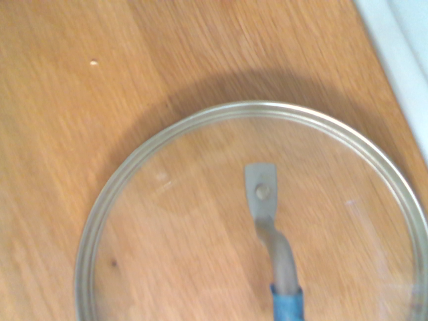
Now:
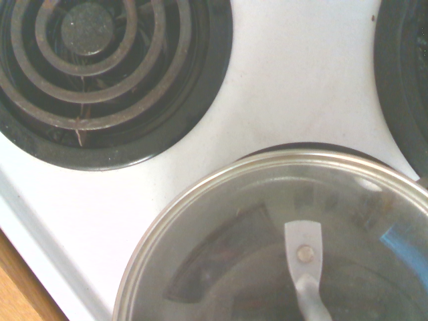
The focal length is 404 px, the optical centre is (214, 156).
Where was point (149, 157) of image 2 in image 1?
out of view
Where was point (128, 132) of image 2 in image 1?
out of view
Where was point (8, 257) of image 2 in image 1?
[367, 39]
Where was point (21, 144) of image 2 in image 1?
out of view
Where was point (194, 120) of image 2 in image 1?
out of view
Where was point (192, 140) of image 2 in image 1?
out of view
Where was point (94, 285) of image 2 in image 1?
out of view
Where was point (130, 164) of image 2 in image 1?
out of view
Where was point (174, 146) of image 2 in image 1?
out of view
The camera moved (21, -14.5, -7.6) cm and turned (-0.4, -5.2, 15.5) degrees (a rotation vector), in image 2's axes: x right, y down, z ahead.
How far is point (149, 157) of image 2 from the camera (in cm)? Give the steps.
Same point in image 1: out of view, so can't triangulate
Estimated depth ≈ 27.0 cm
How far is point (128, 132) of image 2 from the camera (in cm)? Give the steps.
Same point in image 1: out of view, so can't triangulate
Estimated depth ≈ 27.1 cm
